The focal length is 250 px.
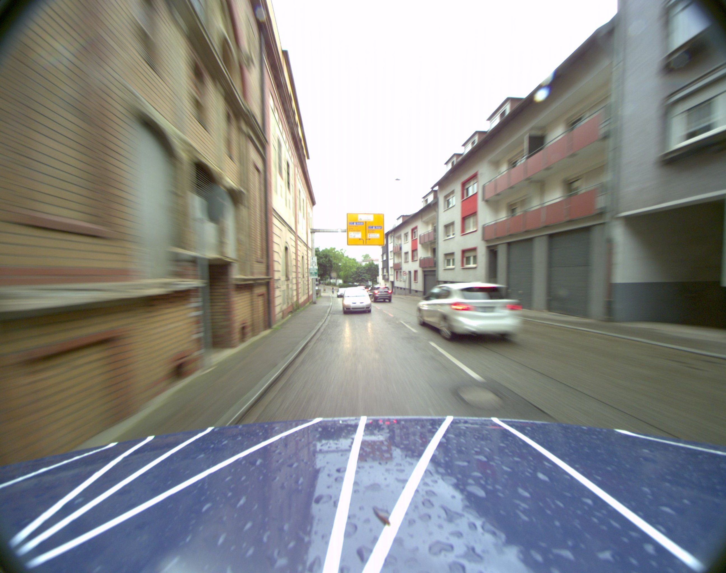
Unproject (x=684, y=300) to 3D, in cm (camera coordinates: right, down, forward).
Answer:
(1176, 42, 936)

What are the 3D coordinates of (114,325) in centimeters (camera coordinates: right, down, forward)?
(-269, 39, 274)

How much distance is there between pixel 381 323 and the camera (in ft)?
36.1

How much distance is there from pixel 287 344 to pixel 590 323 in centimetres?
1120

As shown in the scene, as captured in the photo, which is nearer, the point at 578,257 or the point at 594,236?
the point at 594,236

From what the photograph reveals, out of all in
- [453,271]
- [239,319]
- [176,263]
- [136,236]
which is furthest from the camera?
[453,271]

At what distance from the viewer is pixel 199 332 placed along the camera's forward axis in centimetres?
429

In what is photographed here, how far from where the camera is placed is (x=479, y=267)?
18.7m

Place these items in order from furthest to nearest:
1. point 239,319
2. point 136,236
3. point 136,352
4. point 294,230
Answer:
point 294,230 → point 239,319 → point 136,236 → point 136,352

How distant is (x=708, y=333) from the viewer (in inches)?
301

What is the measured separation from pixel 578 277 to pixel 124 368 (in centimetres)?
1454

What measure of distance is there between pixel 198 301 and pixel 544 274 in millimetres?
14597

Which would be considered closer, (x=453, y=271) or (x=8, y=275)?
(x=8, y=275)

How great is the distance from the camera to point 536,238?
1323 cm

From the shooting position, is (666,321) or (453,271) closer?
(666,321)

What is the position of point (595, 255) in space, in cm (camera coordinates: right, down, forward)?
(913, -134, 1008)

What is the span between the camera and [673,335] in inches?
299

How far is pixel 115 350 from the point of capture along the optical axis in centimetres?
274

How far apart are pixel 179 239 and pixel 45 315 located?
2.55 metres

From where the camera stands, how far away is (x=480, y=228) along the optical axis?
1840 centimetres

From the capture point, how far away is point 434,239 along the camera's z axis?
2637cm

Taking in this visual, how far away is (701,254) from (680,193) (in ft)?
12.9

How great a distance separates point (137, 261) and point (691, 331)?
1394 cm
